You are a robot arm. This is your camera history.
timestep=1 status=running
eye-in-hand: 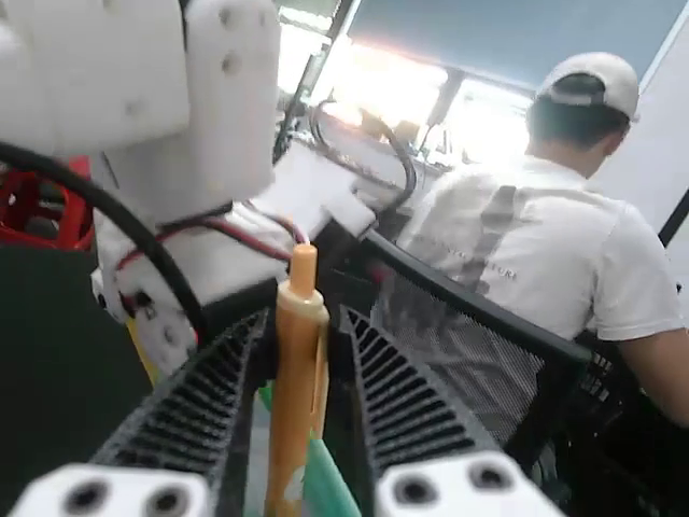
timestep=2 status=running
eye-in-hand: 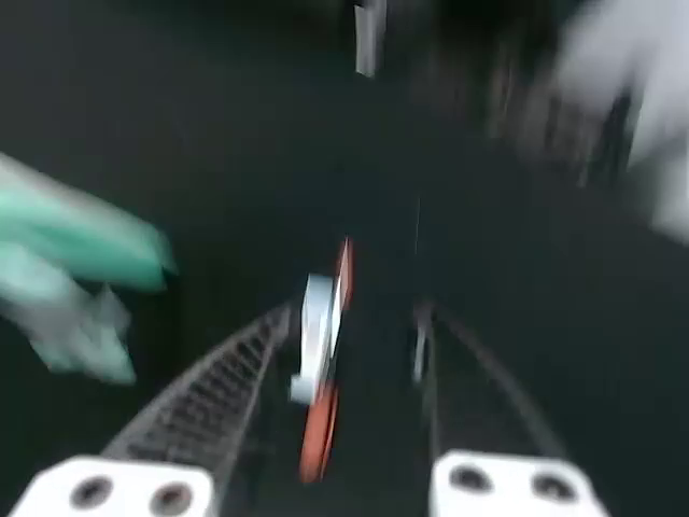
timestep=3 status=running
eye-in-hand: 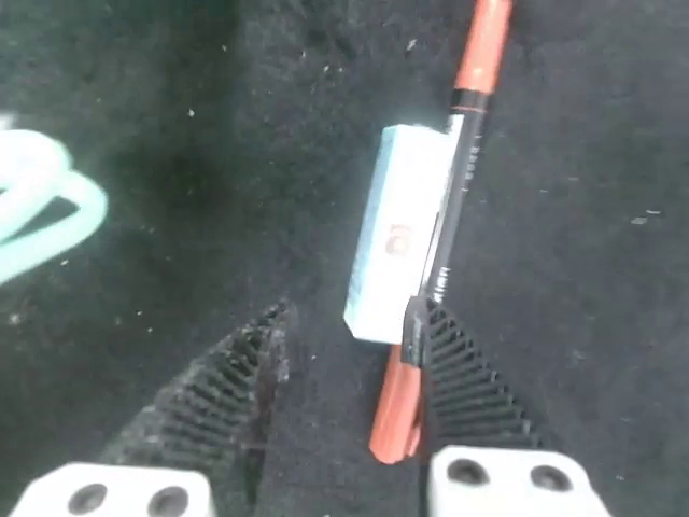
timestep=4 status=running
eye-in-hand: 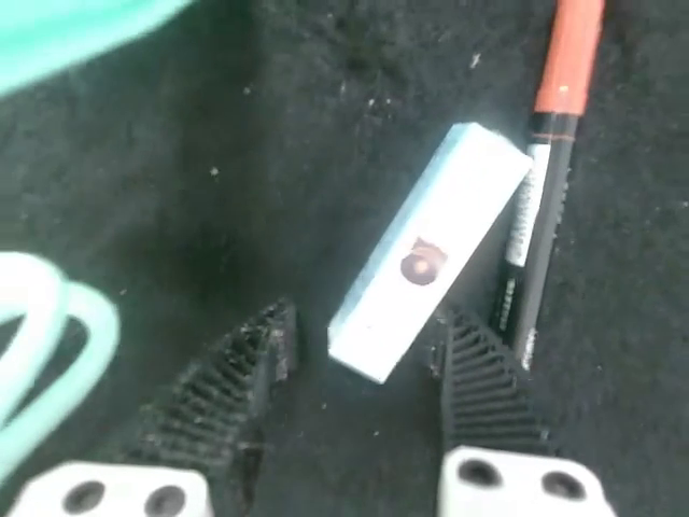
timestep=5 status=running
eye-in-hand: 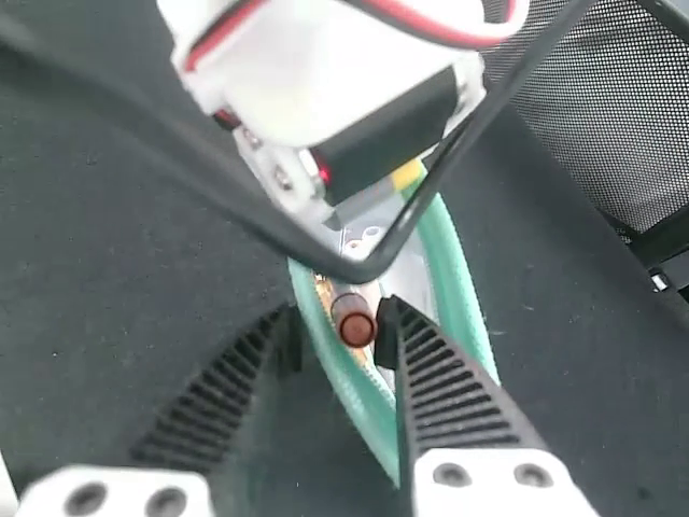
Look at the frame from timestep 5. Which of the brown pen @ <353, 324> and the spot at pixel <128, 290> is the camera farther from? Given the brown pen @ <353, 324> and the spot at pixel <128, 290>, the farther one from the lens is the spot at pixel <128, 290>.
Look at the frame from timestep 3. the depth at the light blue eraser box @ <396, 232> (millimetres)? The camera is separated from the light blue eraser box @ <396, 232> by 138 mm.
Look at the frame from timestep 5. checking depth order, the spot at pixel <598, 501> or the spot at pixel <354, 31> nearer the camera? Of the spot at pixel <598, 501> and the spot at pixel <354, 31>, the lower depth value goes to the spot at pixel <354, 31>.
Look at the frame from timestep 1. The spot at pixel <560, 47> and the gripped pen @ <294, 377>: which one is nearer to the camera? Depth-wise, of the spot at pixel <560, 47> and the gripped pen @ <294, 377>, the nearer is the gripped pen @ <294, 377>.
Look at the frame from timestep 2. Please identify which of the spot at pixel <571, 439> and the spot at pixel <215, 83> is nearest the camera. Of the spot at pixel <571, 439> and the spot at pixel <215, 83>, the one in front from the camera's view is the spot at pixel <571, 439>.
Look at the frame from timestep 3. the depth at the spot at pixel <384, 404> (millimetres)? The spot at pixel <384, 404> lies at roughly 156 mm from the camera.
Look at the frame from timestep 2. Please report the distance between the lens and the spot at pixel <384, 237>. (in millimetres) Seen from the camera, the spot at pixel <384, 237> lies at a depth of 380 mm.
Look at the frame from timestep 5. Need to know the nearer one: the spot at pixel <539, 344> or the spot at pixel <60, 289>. For the spot at pixel <539, 344> versus the spot at pixel <60, 289>, closer to the camera is the spot at pixel <60, 289>.
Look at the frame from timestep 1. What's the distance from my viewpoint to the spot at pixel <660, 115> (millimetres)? The distance between the lens and the spot at pixel <660, 115> is 2083 mm.
